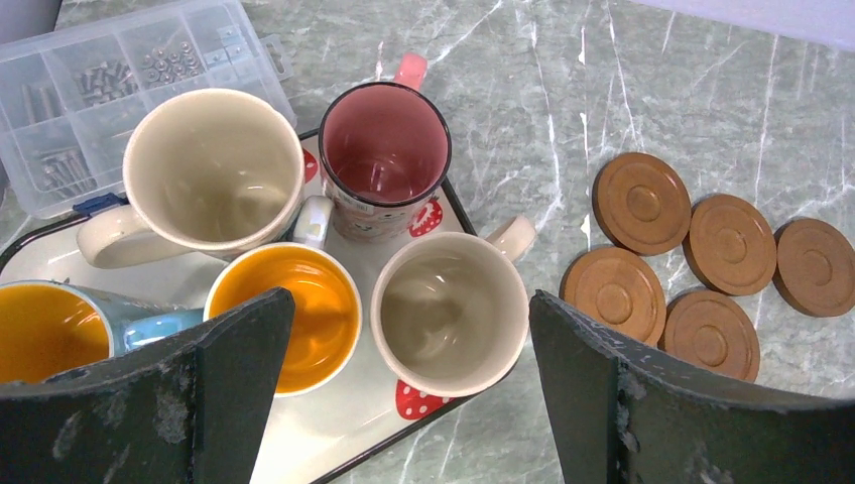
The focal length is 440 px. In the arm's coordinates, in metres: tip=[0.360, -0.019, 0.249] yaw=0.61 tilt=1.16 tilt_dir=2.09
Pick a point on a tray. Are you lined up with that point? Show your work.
Tray: at (331, 429)
Where the gripper would land if lowered vertically: (378, 320)
Error right in the image ~ -0.019 m
Error up in the image ~ -0.074 m
Image right, in the arm's axes = (cos(yaw), sin(yaw)) = (cos(0.61), sin(0.61)) = (0.820, 0.573)
Image up, in the arm's axes = (-sin(yaw), cos(yaw)) = (-0.573, 0.820)
Move = error right * image right + error up * image up = -0.019 * (0.820, 0.573) + (-0.074) * (-0.573, 0.820) = (0.027, -0.072) m
Target = tip + move = (0.360, -0.019) + (0.027, -0.072) = (0.387, -0.091) m
Distance to move = sqrt(0.027**2 + (-0.072)**2) = 0.077 m
Lined up (within 0.02 m)? 0.077 >= 0.02, so no
